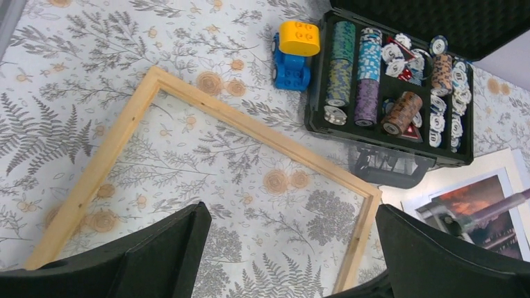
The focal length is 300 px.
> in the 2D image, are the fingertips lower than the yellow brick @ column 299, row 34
yes
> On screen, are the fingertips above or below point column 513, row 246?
above
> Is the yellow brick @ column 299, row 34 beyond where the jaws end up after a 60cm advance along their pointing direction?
no
